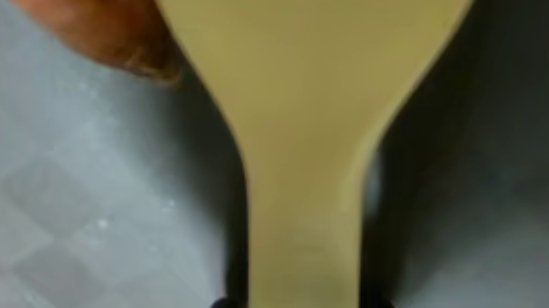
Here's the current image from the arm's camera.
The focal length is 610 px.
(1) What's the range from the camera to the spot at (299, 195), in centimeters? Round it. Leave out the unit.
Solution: 7
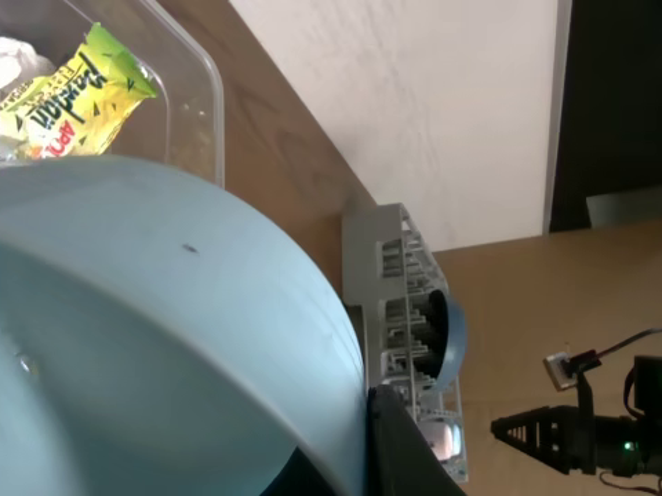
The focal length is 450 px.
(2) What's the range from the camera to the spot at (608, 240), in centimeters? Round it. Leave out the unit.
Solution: 109
